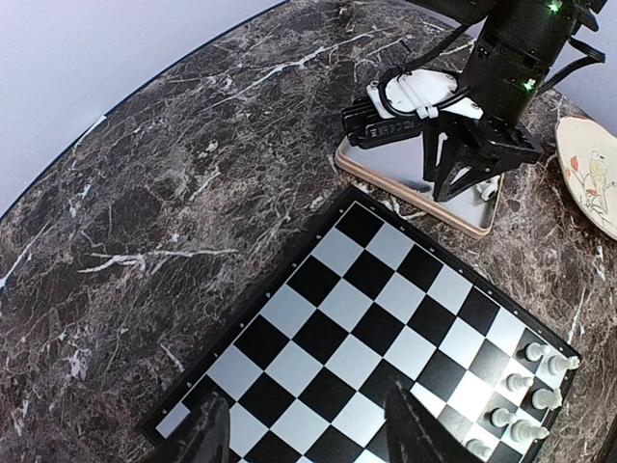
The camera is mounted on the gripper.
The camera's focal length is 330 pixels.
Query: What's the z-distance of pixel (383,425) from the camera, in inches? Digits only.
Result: 8.2
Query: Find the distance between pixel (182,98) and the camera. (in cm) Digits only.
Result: 37.8
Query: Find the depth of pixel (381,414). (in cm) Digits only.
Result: 21.4
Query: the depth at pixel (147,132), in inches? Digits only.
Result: 14.0
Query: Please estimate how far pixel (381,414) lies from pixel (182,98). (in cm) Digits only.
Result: 40.2
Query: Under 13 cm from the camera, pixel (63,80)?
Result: no
